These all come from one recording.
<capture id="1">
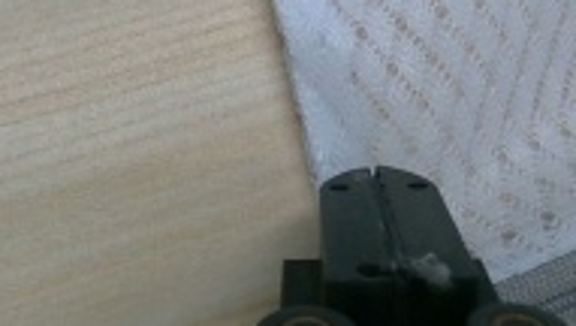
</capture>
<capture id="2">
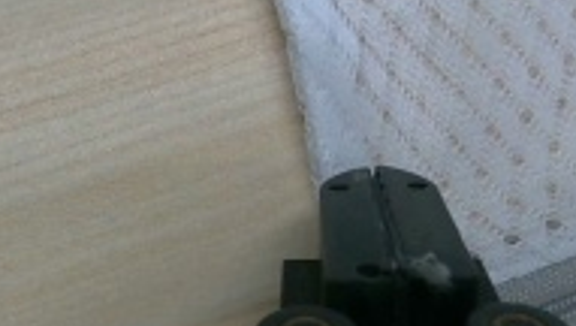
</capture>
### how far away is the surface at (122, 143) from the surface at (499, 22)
0.077 m

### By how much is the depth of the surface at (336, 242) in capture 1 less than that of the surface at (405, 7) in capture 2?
0.047 m

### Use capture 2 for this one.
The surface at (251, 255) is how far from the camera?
0.116 m

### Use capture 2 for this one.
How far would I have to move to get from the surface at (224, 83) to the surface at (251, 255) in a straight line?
0.031 m

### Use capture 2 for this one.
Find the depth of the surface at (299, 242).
0.117 m

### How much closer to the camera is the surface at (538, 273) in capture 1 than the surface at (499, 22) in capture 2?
0.032 m

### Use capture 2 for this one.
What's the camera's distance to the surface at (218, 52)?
0.117 m

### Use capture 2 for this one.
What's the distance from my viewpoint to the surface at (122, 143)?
0.113 m

